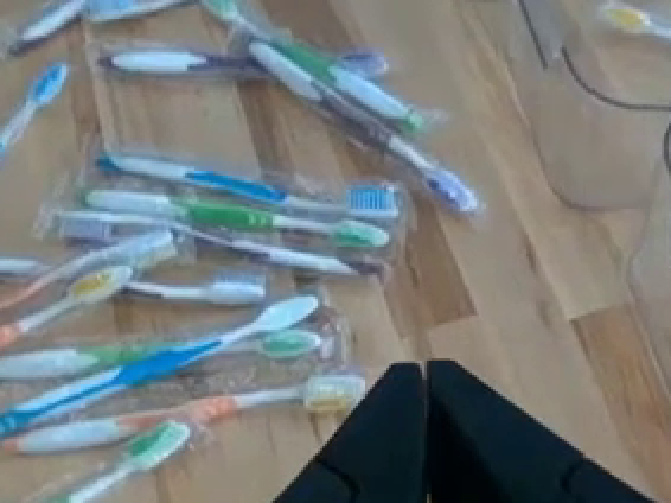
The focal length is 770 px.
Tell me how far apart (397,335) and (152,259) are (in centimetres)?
13.8

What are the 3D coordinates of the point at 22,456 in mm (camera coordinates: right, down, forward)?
(-155, 102, 385)

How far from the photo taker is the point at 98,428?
382 millimetres

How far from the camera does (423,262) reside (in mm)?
422

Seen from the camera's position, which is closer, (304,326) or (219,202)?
(304,326)

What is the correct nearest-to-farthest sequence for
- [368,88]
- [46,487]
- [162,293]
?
[46,487] → [162,293] → [368,88]

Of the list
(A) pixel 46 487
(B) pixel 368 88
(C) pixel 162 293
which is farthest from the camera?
(B) pixel 368 88

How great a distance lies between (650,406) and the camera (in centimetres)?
37.7

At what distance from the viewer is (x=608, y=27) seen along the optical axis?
0.49m

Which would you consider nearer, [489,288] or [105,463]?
[105,463]

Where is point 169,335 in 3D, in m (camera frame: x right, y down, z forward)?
(-0.087, 0.044, 0.406)

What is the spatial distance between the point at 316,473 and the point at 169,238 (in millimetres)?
365

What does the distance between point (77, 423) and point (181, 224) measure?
0.393 feet

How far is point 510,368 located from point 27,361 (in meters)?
0.25

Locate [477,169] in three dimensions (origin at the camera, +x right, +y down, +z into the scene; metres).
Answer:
(0.084, -0.048, 0.448)

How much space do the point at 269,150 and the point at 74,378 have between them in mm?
170

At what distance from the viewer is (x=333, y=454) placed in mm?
75

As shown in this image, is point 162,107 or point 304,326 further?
point 162,107

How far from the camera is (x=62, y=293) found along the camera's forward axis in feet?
1.35

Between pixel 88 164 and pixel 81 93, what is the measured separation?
0.06 meters

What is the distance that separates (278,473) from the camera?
0.37 metres

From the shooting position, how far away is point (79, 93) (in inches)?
19.35

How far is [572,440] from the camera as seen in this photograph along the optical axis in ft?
1.22
